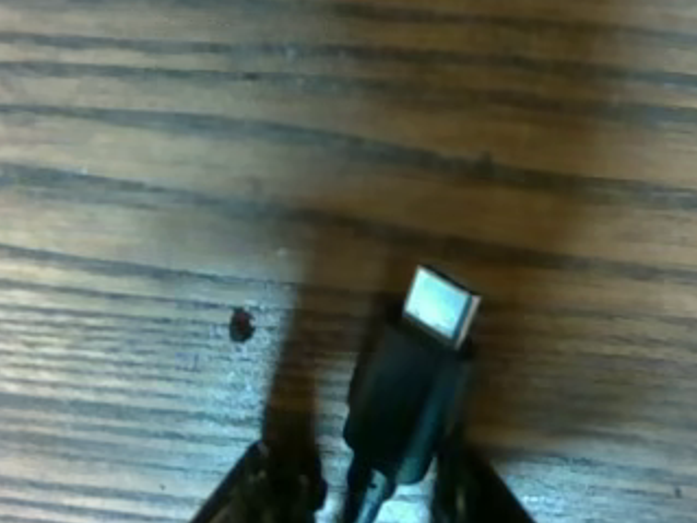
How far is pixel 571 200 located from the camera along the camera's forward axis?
79mm

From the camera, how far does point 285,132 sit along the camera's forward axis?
0.080m

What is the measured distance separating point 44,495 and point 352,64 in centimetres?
8.2

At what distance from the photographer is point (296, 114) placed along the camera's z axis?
7.9 centimetres

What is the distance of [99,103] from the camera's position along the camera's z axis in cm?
8.2

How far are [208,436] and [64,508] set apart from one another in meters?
0.029

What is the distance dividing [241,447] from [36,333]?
1.26 inches

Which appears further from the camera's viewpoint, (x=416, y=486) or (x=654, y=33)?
(x=416, y=486)

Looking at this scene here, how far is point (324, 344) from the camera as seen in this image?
0.092 m

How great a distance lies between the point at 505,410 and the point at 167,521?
55 mm

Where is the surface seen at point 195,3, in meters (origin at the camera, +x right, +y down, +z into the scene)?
(-0.016, -0.028, 0.075)

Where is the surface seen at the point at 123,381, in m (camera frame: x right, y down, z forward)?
(-0.031, 0.016, 0.099)

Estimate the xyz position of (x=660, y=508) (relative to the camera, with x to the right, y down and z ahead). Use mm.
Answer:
(42, 33, 96)

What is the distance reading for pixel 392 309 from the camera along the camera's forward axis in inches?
3.47

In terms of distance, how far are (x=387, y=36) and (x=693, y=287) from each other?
0.046 metres

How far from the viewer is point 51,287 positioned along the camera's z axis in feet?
0.310

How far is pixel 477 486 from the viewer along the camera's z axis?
0.254 feet

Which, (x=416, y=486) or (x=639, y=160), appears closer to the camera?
(x=639, y=160)

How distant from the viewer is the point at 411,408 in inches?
3.46

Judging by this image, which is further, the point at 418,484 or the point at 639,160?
the point at 418,484

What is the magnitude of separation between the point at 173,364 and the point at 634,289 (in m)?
0.060
